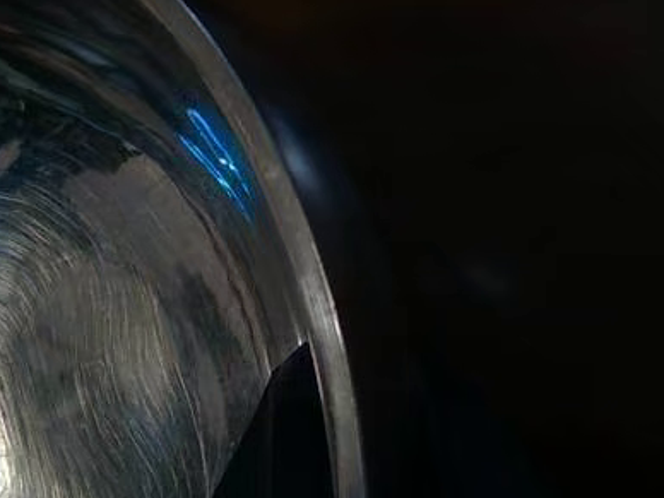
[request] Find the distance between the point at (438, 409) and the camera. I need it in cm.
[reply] around 7.3 cm
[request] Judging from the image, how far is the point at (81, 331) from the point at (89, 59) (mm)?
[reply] around 48 mm
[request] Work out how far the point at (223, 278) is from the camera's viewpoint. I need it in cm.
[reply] around 10.8 cm
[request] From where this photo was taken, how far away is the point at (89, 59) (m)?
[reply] around 0.109 m
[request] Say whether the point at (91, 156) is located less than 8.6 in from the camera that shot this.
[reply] yes
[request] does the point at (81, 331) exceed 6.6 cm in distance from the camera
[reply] yes
